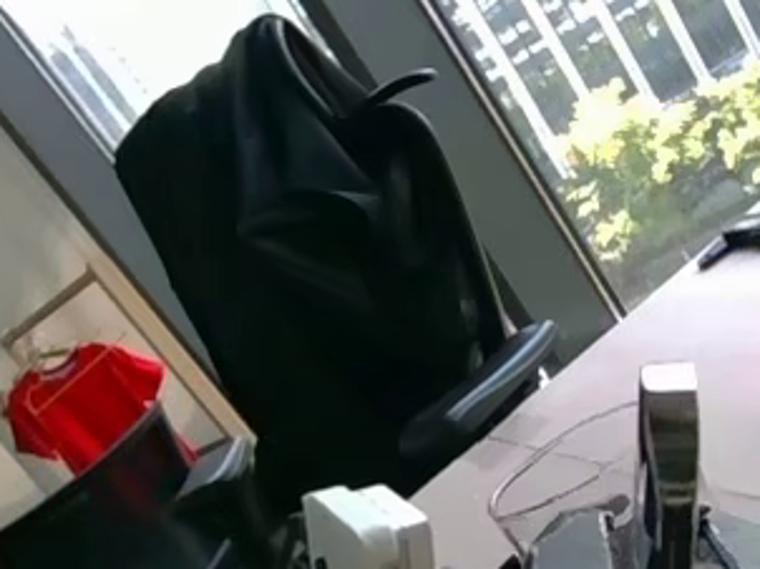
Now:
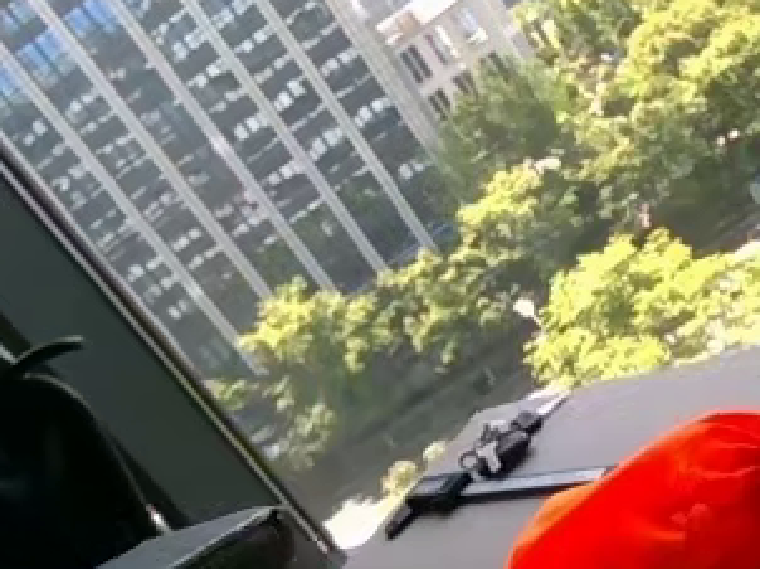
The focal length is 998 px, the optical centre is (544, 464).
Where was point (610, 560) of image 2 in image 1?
out of view
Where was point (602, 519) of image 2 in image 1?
out of view
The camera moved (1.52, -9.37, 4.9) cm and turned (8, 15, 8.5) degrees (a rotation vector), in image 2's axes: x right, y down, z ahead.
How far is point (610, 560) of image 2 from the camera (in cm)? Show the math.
Match in image 1: out of view, so can't triangulate
Depth ≈ 49.1 cm
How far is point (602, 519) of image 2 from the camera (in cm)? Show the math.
Match in image 1: out of view, so can't triangulate
Depth ≈ 51.0 cm
